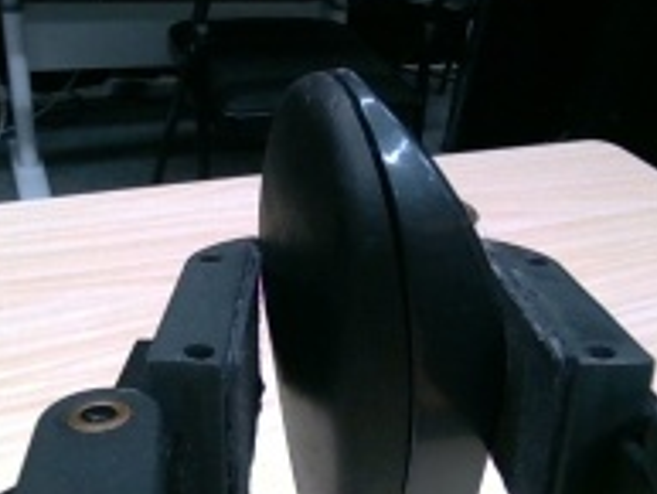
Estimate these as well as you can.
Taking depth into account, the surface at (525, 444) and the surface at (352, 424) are 0.021 meters apart.
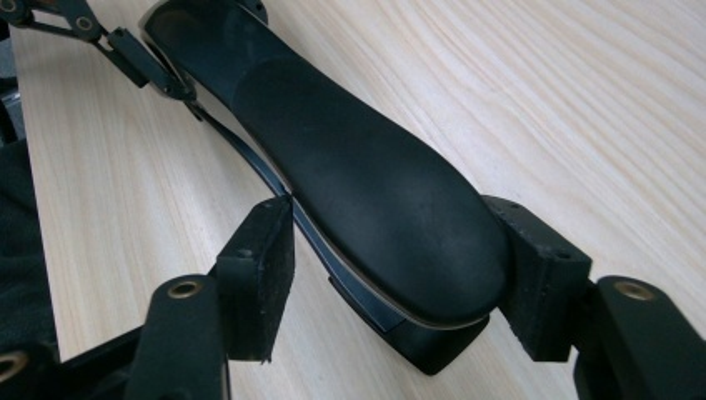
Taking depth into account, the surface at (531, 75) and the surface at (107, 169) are 0.260 meters apart.
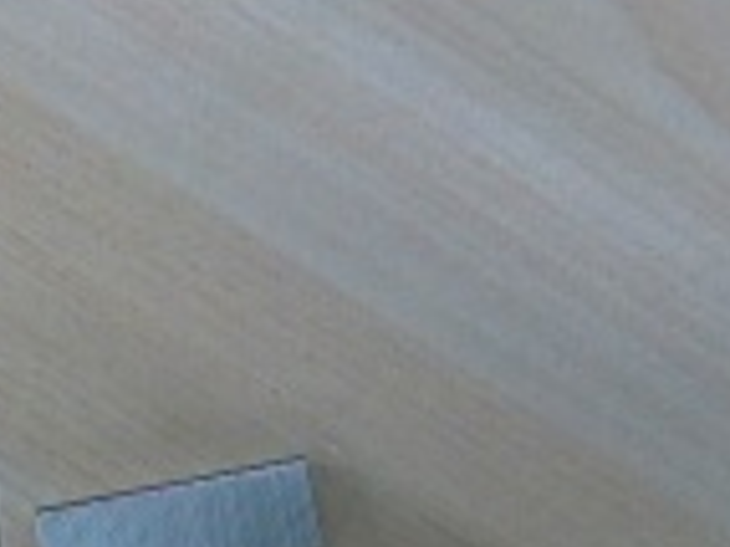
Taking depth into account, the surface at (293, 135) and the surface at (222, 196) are 0.013 meters apart.
